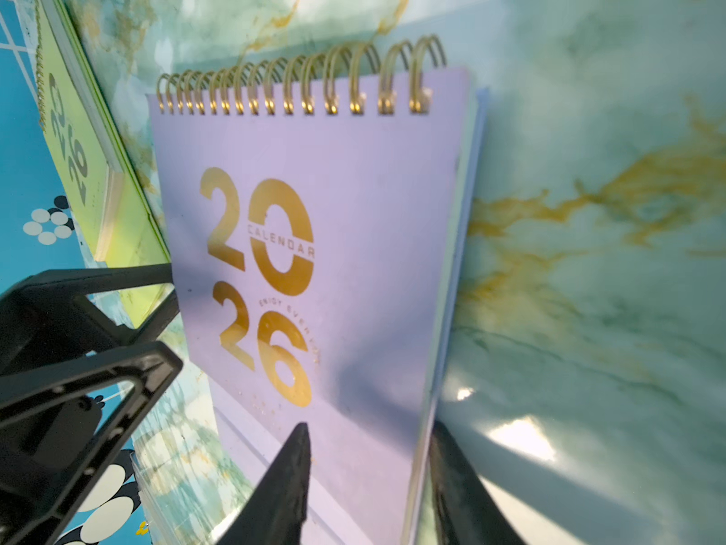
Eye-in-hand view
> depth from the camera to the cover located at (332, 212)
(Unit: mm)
85 millimeters
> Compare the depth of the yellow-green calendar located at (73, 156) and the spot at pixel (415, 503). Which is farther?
the yellow-green calendar located at (73, 156)
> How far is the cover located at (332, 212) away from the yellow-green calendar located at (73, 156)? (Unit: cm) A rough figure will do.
30 centimeters
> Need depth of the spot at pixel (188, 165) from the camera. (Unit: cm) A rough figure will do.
13 centimeters
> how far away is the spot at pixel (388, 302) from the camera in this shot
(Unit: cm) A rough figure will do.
8 centimeters
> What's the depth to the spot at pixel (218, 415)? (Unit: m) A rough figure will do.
0.21 meters
